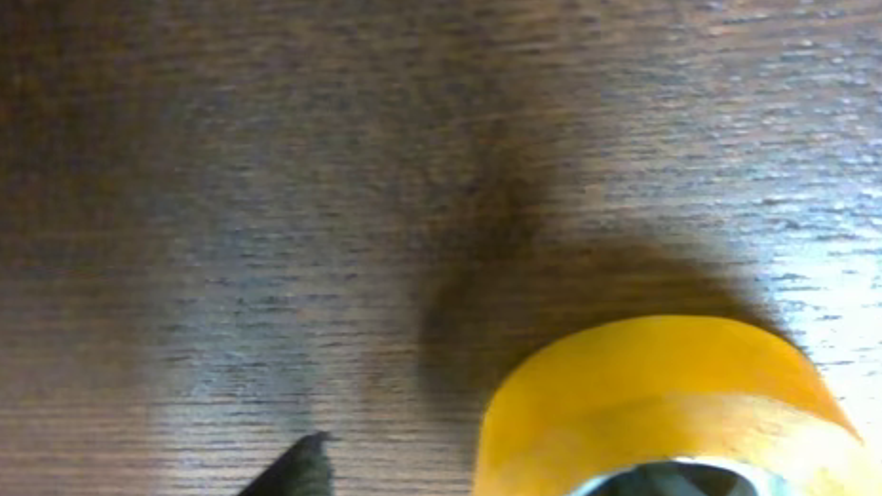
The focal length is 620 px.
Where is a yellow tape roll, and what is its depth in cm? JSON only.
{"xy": [654, 388], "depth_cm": 7.5}
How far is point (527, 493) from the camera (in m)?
0.08
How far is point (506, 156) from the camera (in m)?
0.08
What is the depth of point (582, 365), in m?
0.08
